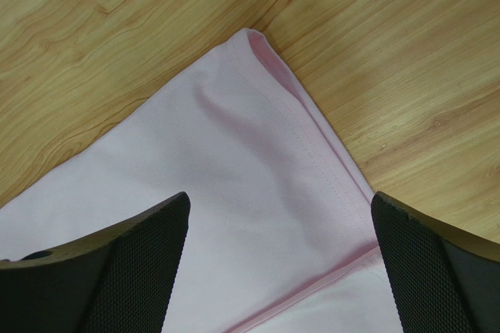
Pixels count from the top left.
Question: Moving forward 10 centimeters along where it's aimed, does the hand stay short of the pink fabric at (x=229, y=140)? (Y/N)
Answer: N.

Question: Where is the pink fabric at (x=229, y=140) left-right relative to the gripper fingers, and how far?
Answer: The left/right gap between the gripper fingers and the pink fabric at (x=229, y=140) measures 0.040 meters left.

